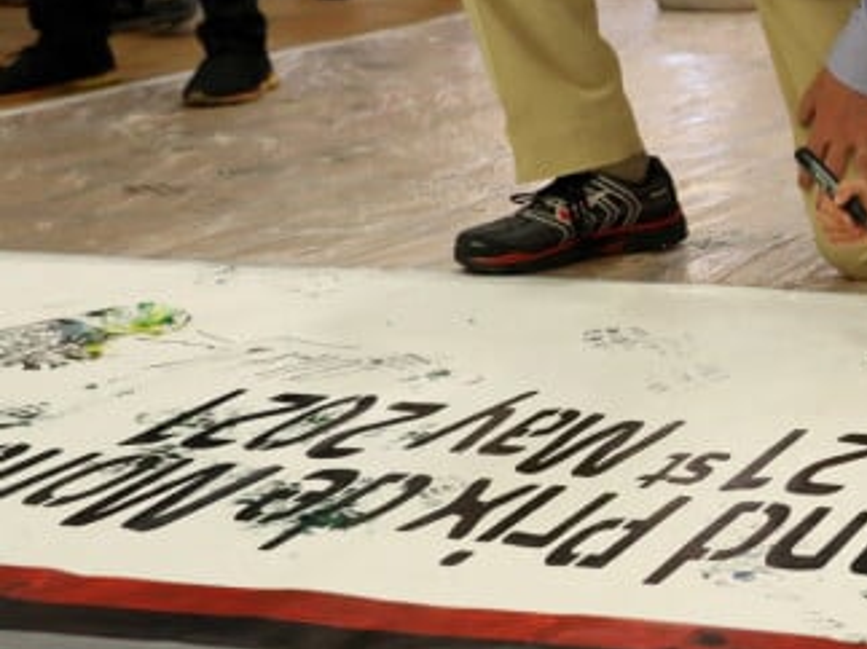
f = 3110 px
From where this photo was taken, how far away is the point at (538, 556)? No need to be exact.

290 cm

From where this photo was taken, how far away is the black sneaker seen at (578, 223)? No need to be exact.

386 cm

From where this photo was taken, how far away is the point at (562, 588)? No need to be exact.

283 cm

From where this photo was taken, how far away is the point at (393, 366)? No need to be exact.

342 cm

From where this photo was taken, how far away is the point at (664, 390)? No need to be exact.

330 cm

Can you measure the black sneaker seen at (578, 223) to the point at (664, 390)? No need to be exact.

59 cm

